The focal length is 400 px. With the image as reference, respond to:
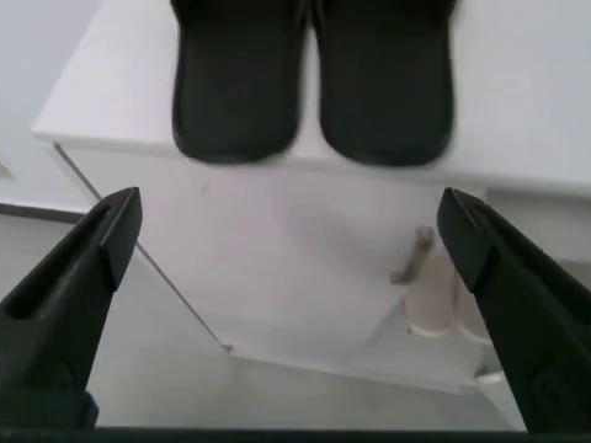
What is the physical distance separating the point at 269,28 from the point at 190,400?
934 mm

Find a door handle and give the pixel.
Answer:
(413, 257)

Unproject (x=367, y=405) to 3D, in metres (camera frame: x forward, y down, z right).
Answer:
(0.962, 0.435, 0.166)

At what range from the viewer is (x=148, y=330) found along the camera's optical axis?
1051mm

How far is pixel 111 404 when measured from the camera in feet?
3.193

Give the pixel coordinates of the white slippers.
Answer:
(440, 307)

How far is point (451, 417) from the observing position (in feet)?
3.118

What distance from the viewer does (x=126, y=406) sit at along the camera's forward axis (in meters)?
0.973

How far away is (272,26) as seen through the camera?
0.292 meters

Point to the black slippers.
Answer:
(384, 86)

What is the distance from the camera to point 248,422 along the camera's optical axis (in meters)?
0.921

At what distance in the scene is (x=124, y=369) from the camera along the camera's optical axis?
1.011m

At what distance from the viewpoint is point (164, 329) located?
105.1 cm

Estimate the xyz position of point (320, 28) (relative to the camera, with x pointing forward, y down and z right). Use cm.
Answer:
(29.7, -14.2, 1.8)
